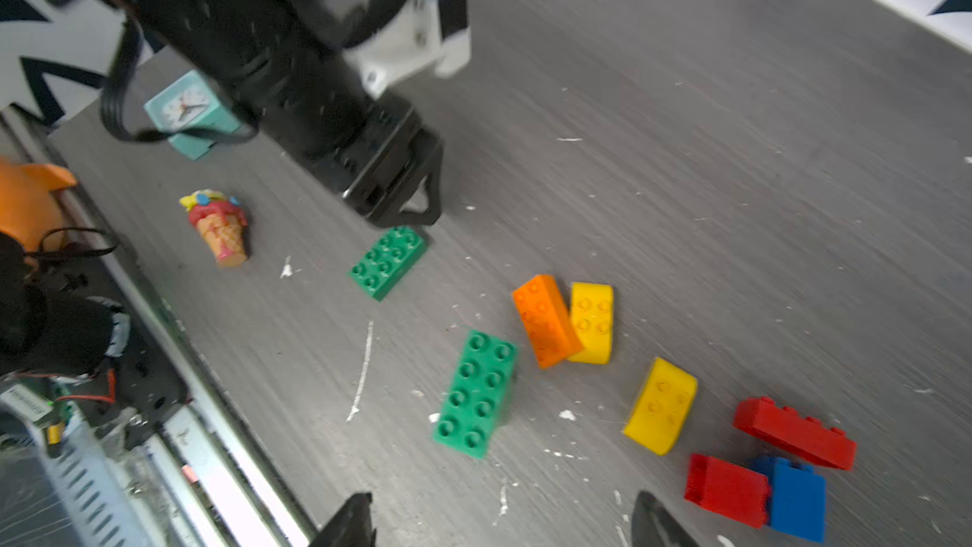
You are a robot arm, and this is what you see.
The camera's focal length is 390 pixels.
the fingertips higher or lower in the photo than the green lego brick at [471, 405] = lower
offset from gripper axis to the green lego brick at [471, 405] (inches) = left: 0.9 / down: 2.7
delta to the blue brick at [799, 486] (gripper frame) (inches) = right: 7.5 / down: 5.3 / forward: 4.4
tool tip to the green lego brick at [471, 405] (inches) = 5.2
